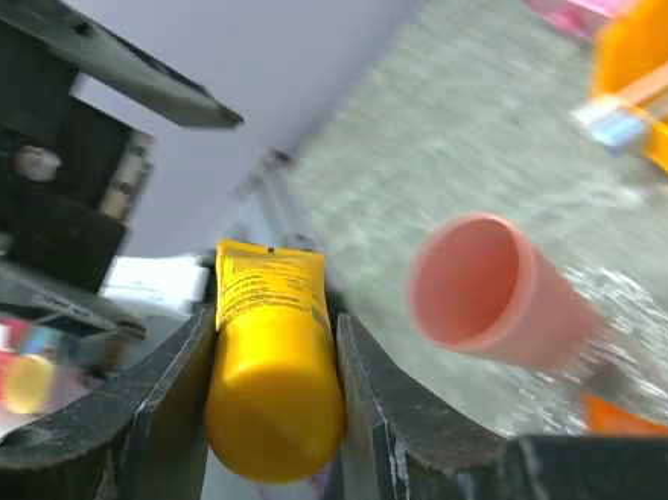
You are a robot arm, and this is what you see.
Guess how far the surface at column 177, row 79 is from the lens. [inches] Around 9.2 in
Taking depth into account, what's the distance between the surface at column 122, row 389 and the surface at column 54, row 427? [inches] Around 0.7 in
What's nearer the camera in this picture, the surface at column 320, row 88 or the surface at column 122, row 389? The surface at column 122, row 389
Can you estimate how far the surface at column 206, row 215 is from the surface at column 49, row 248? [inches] Around 23.7 in
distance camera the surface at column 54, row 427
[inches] Around 2.9 in
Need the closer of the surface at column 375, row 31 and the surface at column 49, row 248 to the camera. The surface at column 49, row 248
